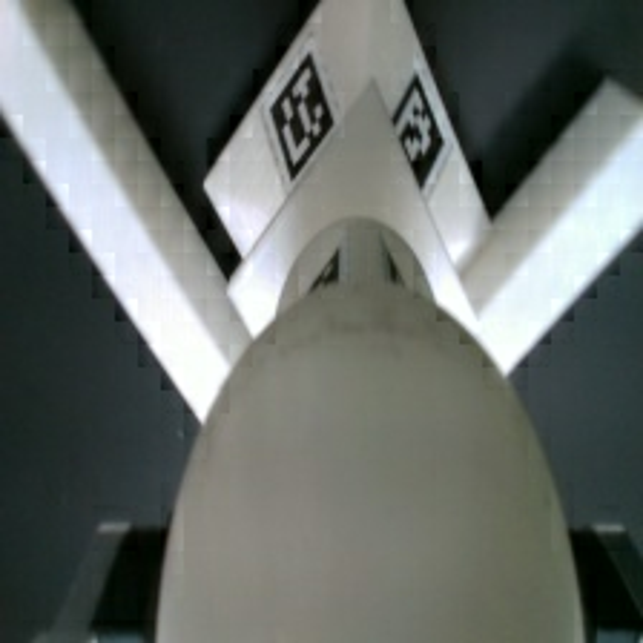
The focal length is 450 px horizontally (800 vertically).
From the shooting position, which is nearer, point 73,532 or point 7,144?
point 7,144

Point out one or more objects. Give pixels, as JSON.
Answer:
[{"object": "bulb", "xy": [360, 460]}]

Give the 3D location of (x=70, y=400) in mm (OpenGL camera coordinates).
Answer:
(-128, -24, -229)

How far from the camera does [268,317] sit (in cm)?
14.9

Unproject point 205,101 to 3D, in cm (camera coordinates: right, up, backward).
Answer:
(-5.1, 5.0, -19.0)

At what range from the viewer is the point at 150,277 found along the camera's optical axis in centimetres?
17.4

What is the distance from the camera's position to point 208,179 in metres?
0.195

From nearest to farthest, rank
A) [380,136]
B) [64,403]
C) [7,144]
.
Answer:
1. [380,136]
2. [7,144]
3. [64,403]

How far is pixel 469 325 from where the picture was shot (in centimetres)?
14.8

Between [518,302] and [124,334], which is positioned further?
[124,334]

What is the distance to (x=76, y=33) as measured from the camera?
170 mm

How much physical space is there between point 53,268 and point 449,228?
0.179 m

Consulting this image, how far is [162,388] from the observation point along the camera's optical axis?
22.5 centimetres

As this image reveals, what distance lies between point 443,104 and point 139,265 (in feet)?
0.412

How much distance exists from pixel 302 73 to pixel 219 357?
0.238 ft

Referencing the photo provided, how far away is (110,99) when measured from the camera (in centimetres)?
17.5

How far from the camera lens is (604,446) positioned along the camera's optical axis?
0.228 metres

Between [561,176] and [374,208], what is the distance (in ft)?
0.305
